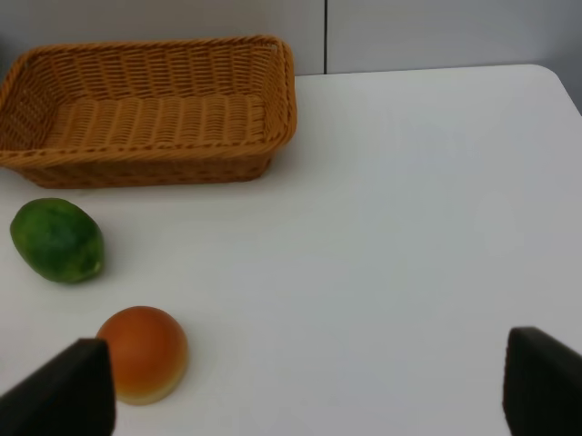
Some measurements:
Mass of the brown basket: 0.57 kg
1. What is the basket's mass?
The basket's mass is 0.57 kg.
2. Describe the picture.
An empty brown woven basket, a green fruit-like object and a round orange-red fruit-like object sit on the left side of a white table, with dark blurry gripper tips at the lower edges.
3. Would the spot at pixel <341, 300> be more than 20 centimeters from the camera in this shot? True or false?
True
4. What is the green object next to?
The green object is next to the brown basket, just in front of it.
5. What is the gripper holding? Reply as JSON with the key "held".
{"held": null}
6. Give me the direct distance from the spot at pixel <465, 42> to the green fruit near <57, 240>. In cm, please.
About 49.7 centimeters
